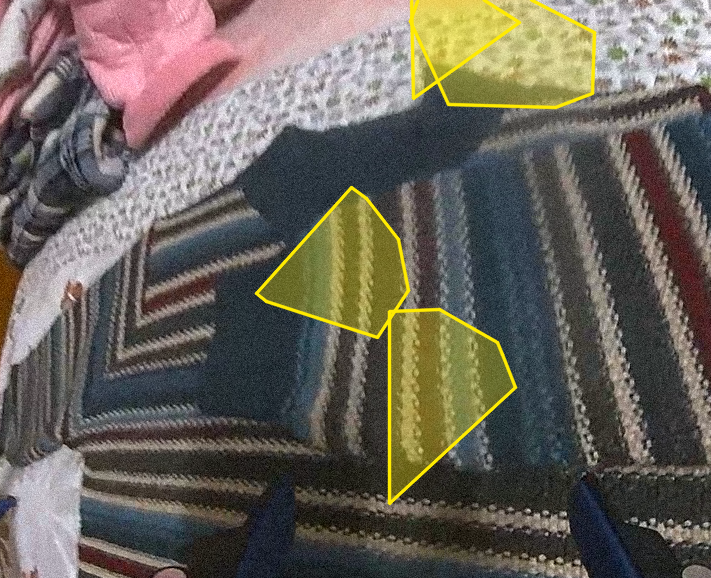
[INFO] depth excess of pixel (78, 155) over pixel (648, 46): 0.25 metres
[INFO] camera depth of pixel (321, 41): 0.40 metres
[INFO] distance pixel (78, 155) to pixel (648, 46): 0.55 metres
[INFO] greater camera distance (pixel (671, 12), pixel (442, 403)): pixel (671, 12)
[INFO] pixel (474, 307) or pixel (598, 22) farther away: pixel (598, 22)
